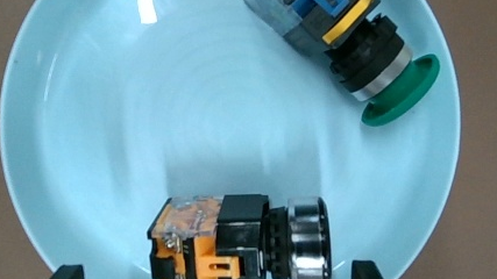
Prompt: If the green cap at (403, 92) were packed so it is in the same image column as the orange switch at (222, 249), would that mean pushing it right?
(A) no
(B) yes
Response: (A)

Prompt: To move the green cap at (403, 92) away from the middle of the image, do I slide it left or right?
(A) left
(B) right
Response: (B)

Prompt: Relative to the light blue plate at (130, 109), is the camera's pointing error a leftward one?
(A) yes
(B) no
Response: (B)

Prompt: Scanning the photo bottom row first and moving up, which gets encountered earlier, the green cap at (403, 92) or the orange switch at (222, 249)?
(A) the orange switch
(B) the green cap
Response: (A)

